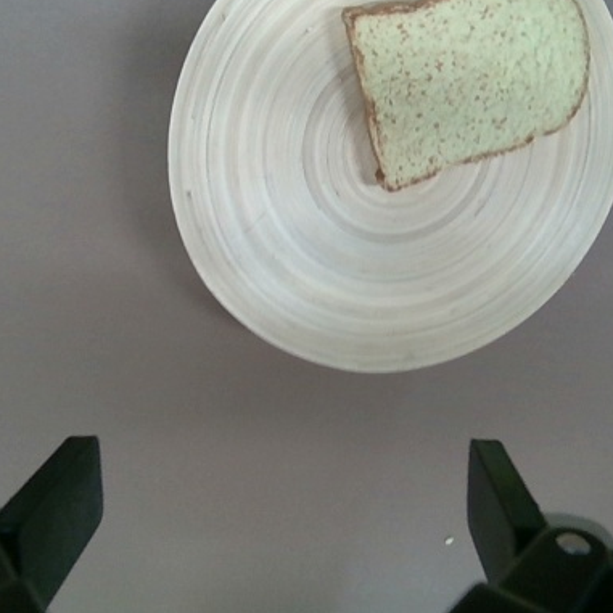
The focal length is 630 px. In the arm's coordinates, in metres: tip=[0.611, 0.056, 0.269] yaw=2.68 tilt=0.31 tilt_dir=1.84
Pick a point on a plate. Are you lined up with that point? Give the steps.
Plate: pixel (359, 277)
Spot straight below the gripper: (224, 222)
Gap right in the image ~ 0.092 m
Gap up in the image ~ -0.053 m
Image right, in the arm's axes = (cos(yaw), sin(yaw)) = (cos(2.68), sin(2.68)) = (-0.895, 0.445)
Image up, in the arm's axes = (-sin(yaw), cos(yaw)) = (-0.445, -0.895)
Move = gap right * image right + gap up * image up = 0.092 * (-0.895, 0.445) + (-0.053) * (-0.445, -0.895) = (-0.059, 0.088) m
Target = tip + move = (0.611, 0.056) + (-0.059, 0.088) = (0.552, 0.144) m
Distance to move = sqrt((-0.059)**2 + 0.088**2) = 0.106 m
Lined up (within 0.02 m)? 0.106 >= 0.02, so no
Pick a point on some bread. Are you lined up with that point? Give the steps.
Bread: pixel (473, 68)
Spot straight below the gripper: (224, 222)
Gap right in the image ~ 0.158 m
Gap up in the image ~ 0.089 m
Image right, in the arm's axes = (cos(yaw), sin(yaw)) = (cos(2.68), sin(2.68)) = (-0.895, 0.445)
Image up, in the arm's axes = (-sin(yaw), cos(yaw)) = (-0.445, -0.895)
Move = gap right * image right + gap up * image up = 0.158 * (-0.895, 0.445) + 0.089 * (-0.445, -0.895) = (-0.181, -0.009) m
Target = tip + move = (0.611, 0.056) + (-0.181, -0.009) = (0.430, 0.047) m
Distance to move = sqrt((-0.181)**2 + (-0.009)**2) = 0.181 m
Lined up (within 0.02 m)? 0.181 >= 0.02, so no
